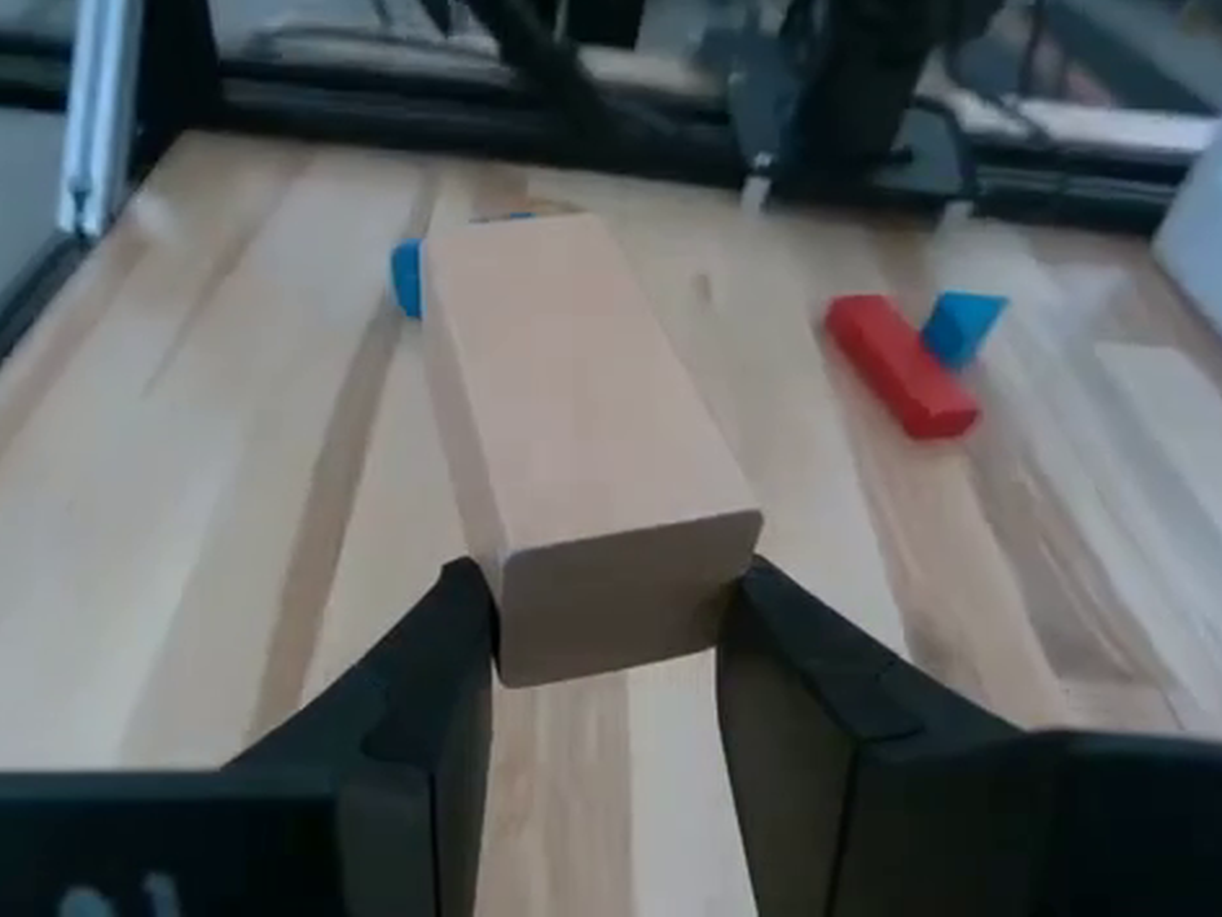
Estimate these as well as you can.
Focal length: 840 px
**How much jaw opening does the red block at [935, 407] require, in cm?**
2.7

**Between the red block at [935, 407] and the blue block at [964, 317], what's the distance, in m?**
0.049

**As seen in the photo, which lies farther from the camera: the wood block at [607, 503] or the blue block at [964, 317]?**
blue block

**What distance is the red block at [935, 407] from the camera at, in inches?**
12.5

